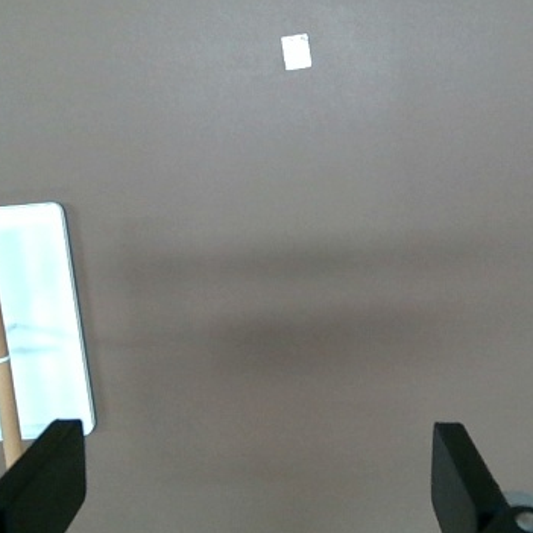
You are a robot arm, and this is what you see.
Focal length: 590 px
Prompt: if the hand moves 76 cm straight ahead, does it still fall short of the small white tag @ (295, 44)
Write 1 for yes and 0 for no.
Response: 0

